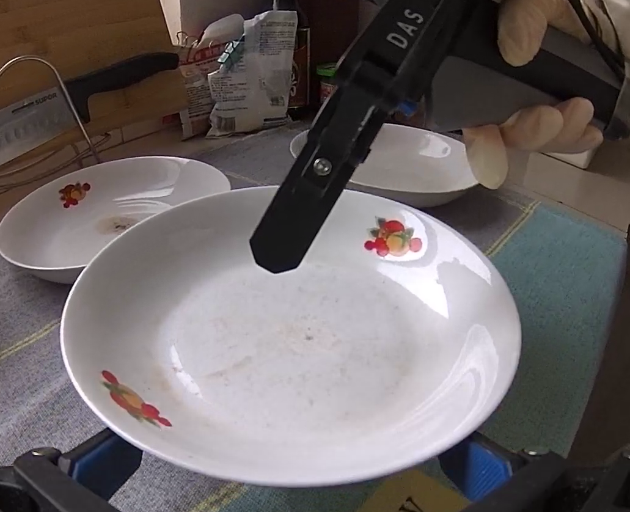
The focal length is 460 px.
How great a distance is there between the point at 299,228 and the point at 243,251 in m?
0.092

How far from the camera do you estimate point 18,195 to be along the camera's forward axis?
0.404 metres

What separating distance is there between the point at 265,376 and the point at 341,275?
0.070 m

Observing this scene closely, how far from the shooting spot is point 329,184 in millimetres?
131

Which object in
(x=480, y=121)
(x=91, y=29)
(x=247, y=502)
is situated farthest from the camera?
(x=91, y=29)

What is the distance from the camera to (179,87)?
0.465 meters

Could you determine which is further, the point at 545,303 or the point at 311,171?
the point at 545,303

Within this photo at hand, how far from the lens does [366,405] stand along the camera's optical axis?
5.98 inches

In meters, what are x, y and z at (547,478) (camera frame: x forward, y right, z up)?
(0.076, 0.048, -0.044)

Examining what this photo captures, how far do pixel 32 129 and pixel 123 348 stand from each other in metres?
0.309

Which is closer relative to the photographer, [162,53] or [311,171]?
[311,171]

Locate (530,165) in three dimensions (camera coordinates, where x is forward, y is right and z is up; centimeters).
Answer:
(51.7, 26.7, 11.8)

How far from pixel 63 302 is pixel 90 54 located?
0.914ft

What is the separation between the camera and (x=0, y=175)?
375mm

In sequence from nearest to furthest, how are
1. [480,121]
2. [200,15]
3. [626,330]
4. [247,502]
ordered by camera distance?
[247,502] → [480,121] → [626,330] → [200,15]

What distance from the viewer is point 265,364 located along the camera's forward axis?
16.7cm

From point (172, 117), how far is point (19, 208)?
0.902 ft

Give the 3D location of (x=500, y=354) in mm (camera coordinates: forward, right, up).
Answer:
(139, 61, -31)

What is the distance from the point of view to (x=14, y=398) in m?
0.192

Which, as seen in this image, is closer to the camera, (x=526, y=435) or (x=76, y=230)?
(x=526, y=435)

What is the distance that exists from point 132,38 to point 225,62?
4.49 inches

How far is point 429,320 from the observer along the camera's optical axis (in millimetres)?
185

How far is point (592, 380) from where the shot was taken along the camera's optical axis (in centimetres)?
21.5
